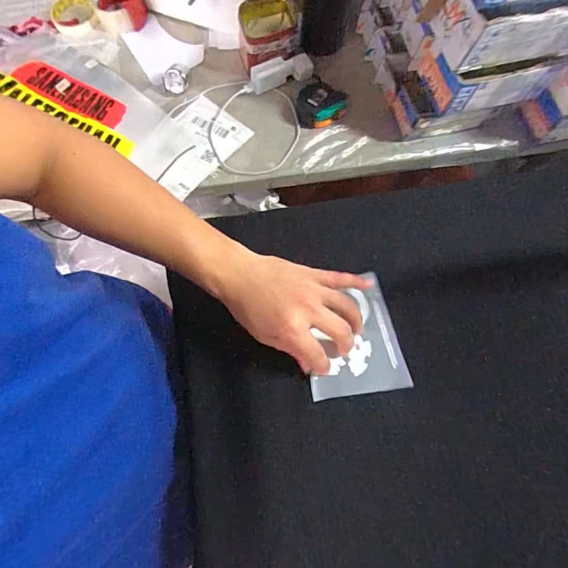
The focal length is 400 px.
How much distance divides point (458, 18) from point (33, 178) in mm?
526

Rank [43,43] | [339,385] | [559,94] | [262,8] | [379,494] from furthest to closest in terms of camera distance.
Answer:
[43,43] > [262,8] > [559,94] > [379,494] > [339,385]

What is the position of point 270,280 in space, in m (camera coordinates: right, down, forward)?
(-0.015, -0.007, 0.393)

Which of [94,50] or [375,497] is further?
[94,50]

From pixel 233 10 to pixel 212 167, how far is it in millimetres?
294

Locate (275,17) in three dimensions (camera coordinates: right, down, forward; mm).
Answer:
(-15, -489, 657)

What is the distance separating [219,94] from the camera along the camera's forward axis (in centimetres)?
67.4

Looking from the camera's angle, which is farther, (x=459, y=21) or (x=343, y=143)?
(x=343, y=143)

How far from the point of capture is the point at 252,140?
0.66m

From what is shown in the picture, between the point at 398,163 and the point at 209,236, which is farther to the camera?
the point at 398,163

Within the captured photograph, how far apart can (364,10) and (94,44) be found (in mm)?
531

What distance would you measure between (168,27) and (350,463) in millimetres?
840

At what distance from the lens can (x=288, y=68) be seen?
2.182 ft

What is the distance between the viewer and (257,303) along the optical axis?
38.7cm

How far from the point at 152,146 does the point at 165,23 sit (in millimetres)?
327

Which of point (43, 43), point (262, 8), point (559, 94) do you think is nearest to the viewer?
point (559, 94)

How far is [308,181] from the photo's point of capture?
2.230 feet

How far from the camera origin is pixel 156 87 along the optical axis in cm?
67.6

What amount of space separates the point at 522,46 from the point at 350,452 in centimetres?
54.0

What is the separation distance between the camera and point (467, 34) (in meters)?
0.47

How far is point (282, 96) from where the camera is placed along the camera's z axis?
2.223 ft

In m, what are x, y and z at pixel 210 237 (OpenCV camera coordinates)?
(-0.076, -0.050, 0.392)

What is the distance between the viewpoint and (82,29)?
0.70 meters
